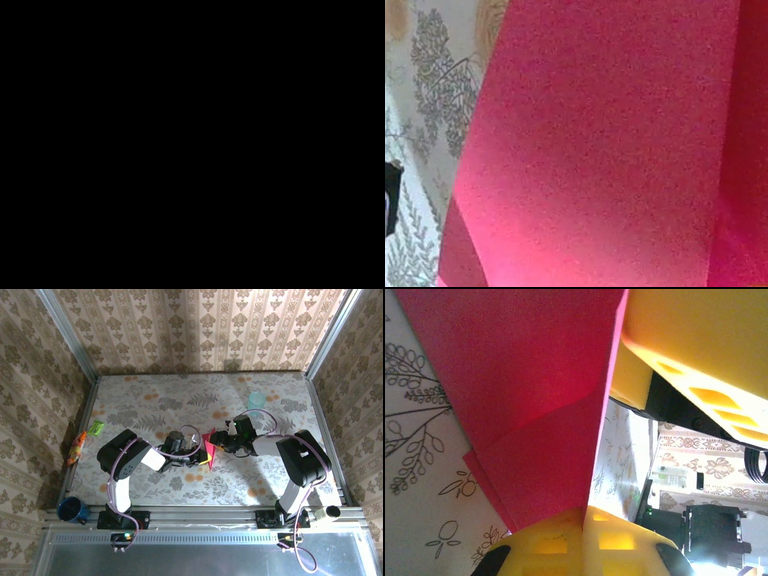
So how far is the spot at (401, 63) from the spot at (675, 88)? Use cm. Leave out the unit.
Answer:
20.6
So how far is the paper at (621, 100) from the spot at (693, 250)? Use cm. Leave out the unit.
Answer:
2.9
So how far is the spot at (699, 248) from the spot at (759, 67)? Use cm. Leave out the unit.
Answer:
3.2
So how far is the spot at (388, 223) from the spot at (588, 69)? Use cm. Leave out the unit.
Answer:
9.3
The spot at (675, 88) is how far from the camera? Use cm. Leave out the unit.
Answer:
8.3
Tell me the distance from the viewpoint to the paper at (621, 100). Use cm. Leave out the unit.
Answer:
8.6
